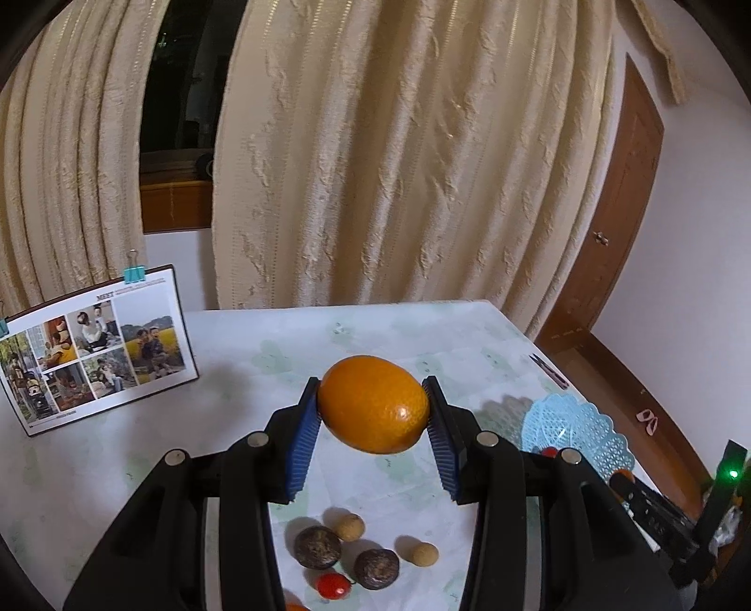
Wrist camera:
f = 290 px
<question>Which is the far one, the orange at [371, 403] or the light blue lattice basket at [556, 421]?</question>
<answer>The light blue lattice basket</answer>
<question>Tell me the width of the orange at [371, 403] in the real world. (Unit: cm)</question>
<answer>4.1 cm</answer>
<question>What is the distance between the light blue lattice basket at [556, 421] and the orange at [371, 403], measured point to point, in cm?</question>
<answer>38.1 cm</answer>
